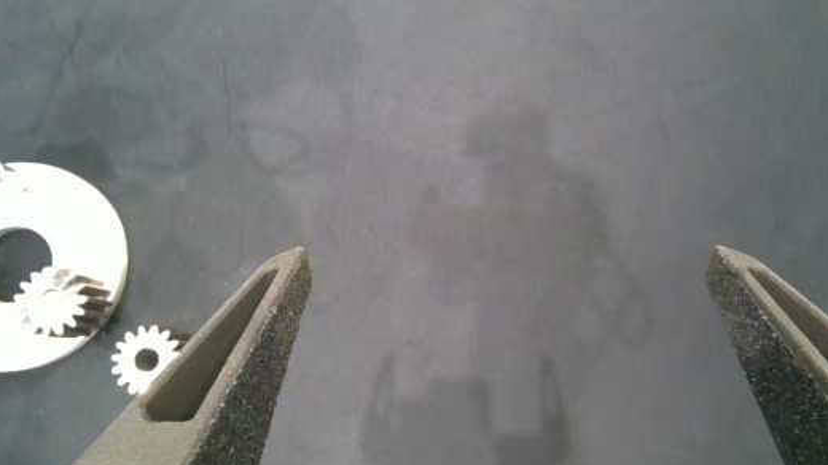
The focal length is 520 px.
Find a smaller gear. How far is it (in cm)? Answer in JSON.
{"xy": [152, 347], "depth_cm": 31.5}
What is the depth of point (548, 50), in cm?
38.2
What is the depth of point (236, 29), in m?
0.374
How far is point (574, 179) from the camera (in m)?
0.368
